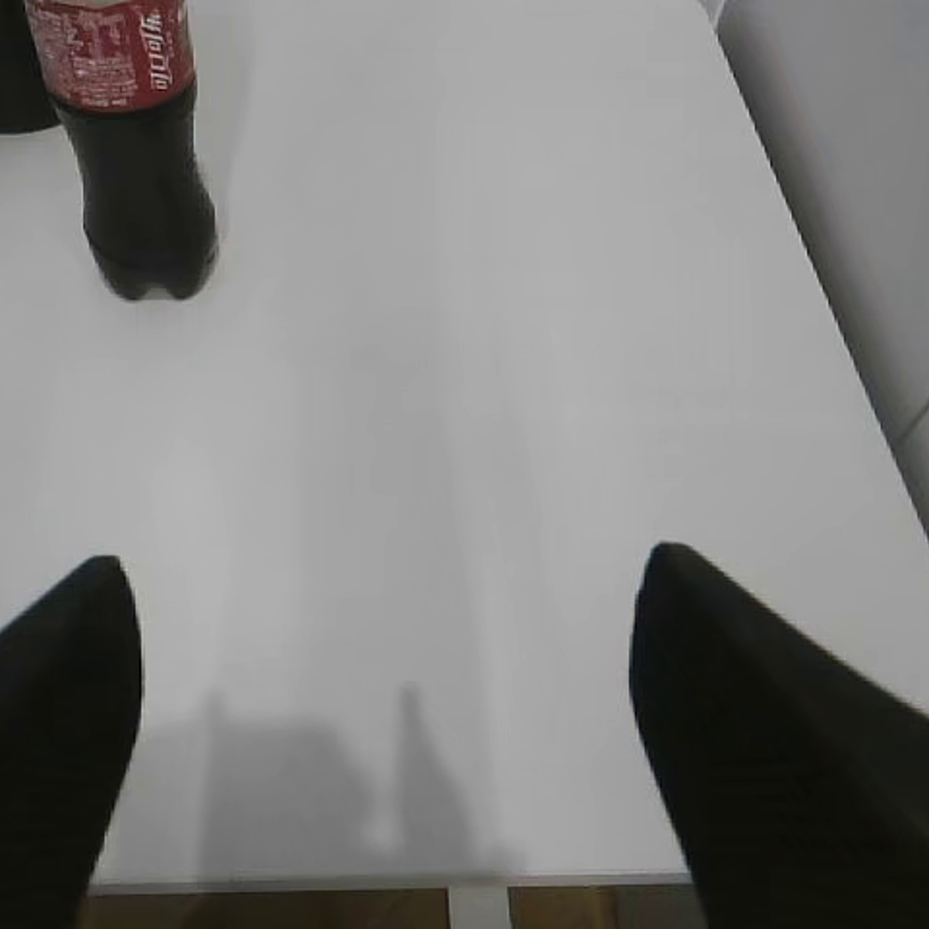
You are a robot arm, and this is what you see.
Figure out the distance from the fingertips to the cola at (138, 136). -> Approximately 32 cm.
